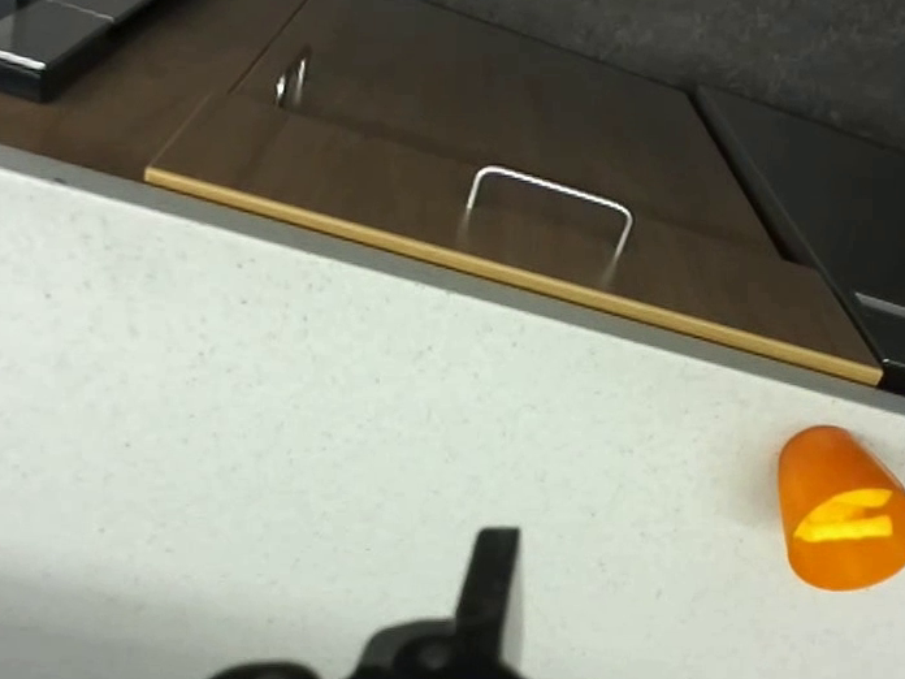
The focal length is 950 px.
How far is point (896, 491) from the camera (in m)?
0.528
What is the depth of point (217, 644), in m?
0.665
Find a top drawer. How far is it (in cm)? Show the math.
Pixel: (428, 78)
Edges: (284, 31), (739, 186)
Apparent size = √((739 - 284)² + (186 - 31)²) = 481 px
True size ≈ 44.7 cm
Distance = focal length · true size / apparent size = 950 · 44.7 / 481 = 88.3 cm
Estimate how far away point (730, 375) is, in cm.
57.1
